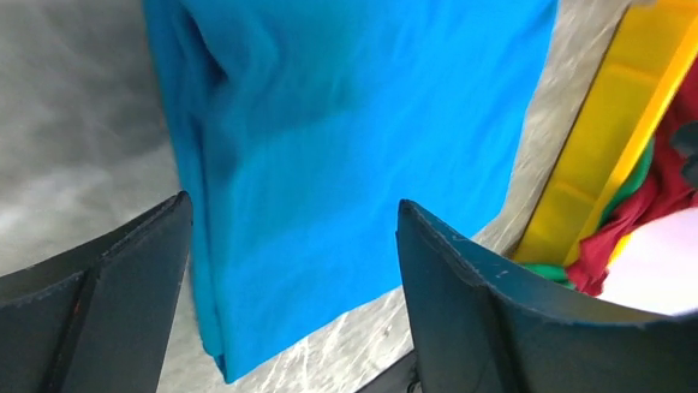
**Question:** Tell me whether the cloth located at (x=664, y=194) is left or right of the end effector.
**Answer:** right

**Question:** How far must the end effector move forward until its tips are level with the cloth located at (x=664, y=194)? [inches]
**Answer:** 6.6 inches

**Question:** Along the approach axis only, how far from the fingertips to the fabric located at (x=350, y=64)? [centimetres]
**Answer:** 5.0 centimetres

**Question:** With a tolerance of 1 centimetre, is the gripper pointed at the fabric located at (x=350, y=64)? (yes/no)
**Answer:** no

